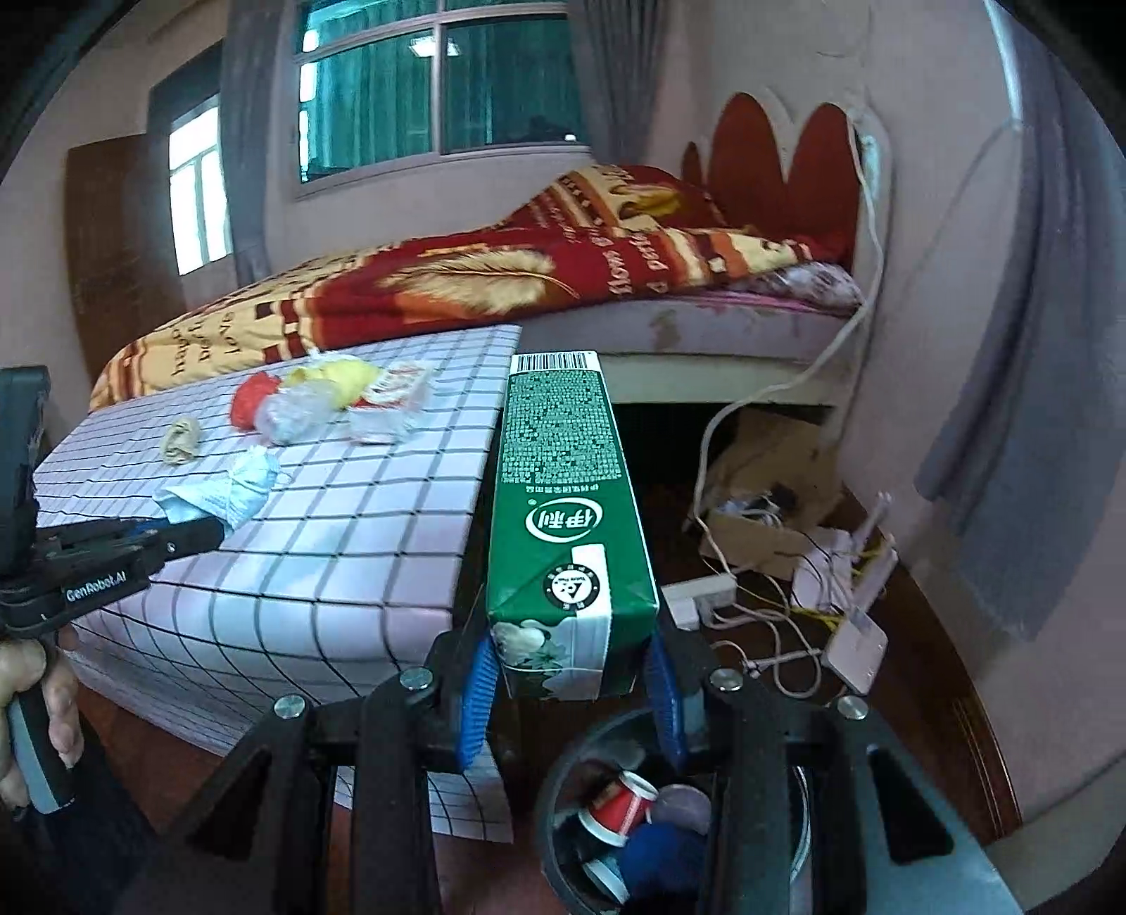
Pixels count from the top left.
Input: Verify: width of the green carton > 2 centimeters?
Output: Yes
